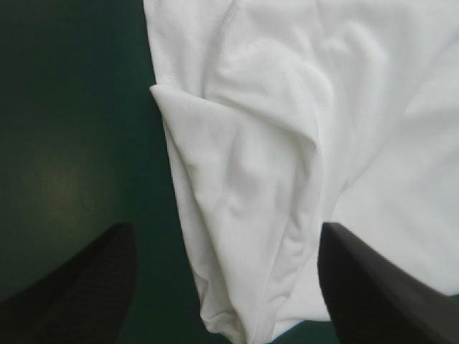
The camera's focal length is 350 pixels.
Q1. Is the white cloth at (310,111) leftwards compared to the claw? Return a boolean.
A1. False

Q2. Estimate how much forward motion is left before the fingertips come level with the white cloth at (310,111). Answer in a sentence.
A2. In the pointing direction, the distance still to close between the jaws and the white cloth at (310,111) is 15.0 centimeters.

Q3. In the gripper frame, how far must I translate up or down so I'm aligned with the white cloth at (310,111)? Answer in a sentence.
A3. The gripper's vertical error to the white cloth at (310,111), expressed in its own frame, is 1.0 centimeters up.

